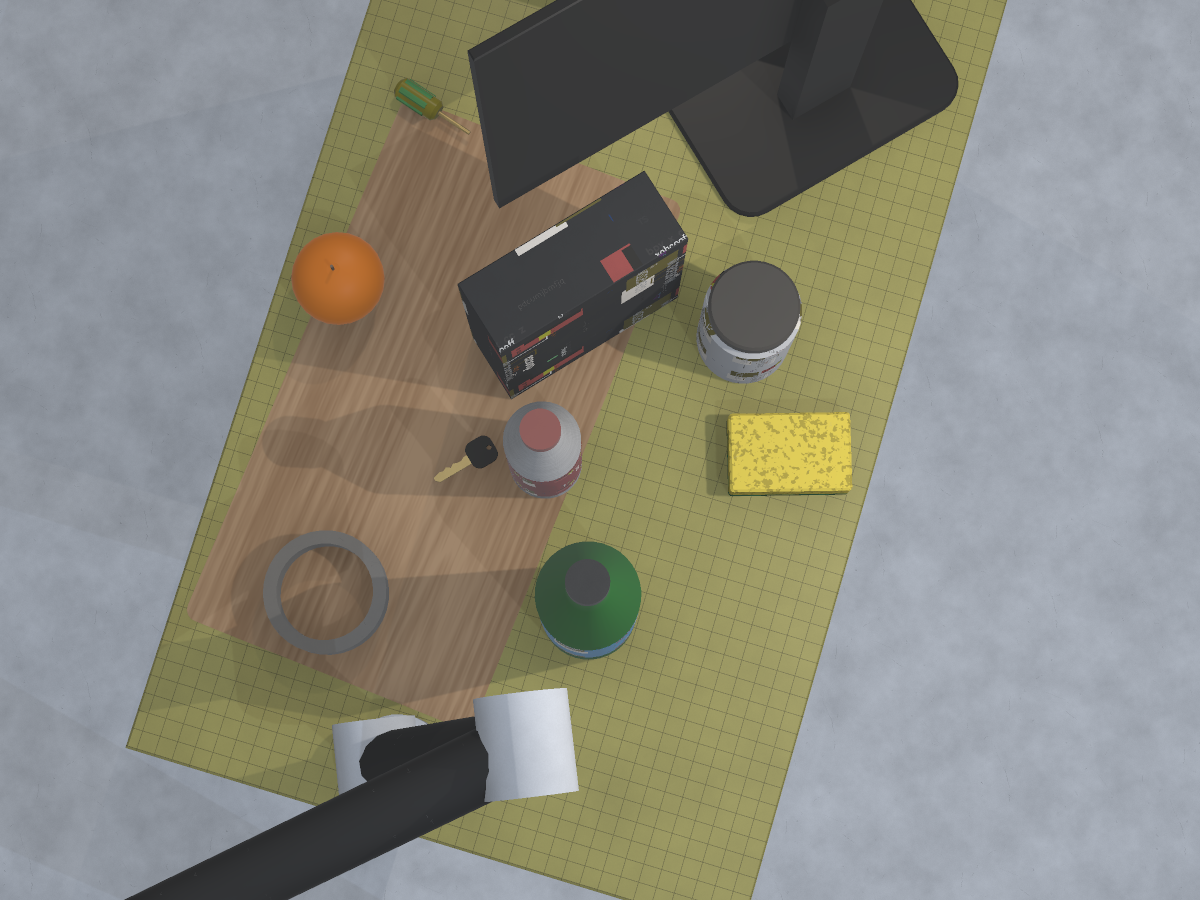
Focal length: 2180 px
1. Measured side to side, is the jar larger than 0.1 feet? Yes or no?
yes
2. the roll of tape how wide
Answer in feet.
Approximately 0.3 feet.
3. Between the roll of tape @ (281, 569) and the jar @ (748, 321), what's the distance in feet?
Best guess: 1.4 feet.
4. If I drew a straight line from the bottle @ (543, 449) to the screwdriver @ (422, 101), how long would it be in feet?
That's roughly 1.2 feet.
